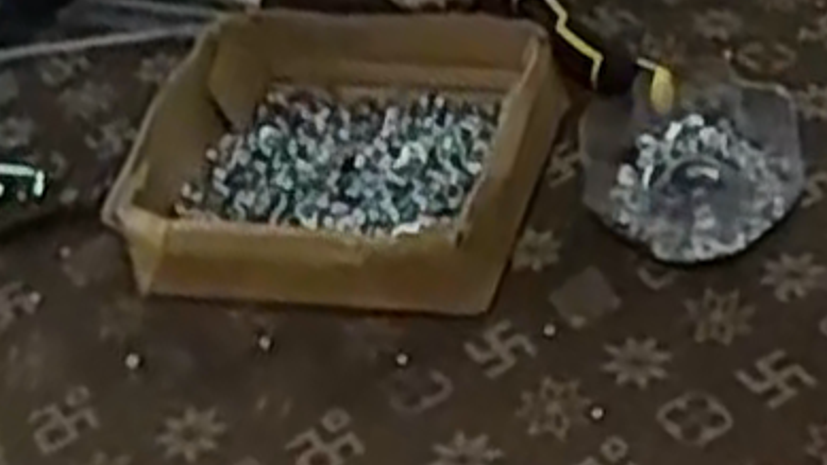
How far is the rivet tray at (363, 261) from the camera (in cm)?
58.6
